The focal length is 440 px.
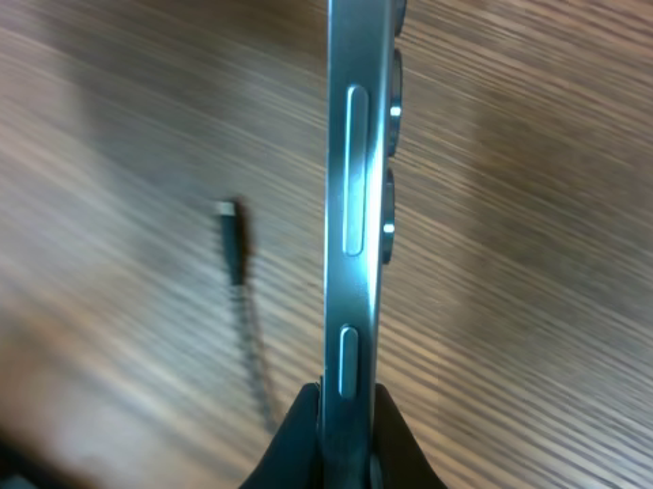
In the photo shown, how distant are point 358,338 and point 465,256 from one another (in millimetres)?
118

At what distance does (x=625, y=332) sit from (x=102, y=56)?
255 mm

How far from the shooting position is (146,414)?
10.34 inches

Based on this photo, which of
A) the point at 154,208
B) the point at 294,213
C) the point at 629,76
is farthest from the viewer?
the point at 154,208

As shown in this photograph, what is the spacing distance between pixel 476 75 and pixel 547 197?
0.168 feet

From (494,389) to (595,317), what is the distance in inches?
1.96

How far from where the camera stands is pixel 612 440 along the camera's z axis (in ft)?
0.554

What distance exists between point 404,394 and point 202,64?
0.172 m

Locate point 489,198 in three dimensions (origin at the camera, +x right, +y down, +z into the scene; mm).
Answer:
(62, -17, 164)

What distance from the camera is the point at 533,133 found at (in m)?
0.153

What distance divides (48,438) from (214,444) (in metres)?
0.137

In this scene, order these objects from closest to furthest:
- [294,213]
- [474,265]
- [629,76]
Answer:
1. [629,76]
2. [474,265]
3. [294,213]

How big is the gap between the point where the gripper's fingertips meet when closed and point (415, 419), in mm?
119

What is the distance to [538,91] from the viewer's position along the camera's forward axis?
15.0 centimetres

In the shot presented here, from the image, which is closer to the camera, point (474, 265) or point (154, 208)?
point (474, 265)

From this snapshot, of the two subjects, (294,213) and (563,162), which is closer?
(563,162)

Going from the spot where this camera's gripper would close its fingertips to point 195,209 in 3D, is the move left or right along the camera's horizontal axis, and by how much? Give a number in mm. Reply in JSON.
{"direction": "left", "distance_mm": 67}

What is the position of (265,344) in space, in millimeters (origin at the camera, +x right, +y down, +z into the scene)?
(-29, 49, 219)

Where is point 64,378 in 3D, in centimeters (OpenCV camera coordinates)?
(-16.3, 8.4, 28.2)

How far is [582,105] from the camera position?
0.146 metres

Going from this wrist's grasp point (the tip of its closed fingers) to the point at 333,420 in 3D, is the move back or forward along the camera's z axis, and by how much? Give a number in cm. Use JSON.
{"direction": "back", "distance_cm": 2.5}

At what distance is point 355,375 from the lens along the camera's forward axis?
68 millimetres

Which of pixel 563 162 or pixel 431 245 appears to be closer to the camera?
pixel 563 162

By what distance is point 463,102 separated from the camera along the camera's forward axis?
0.159 metres

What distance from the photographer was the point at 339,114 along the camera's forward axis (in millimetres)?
61

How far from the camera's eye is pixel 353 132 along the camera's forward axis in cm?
6.2

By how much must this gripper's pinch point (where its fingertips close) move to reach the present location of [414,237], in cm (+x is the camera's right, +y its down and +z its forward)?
(3.2, -3.8, 8.4)
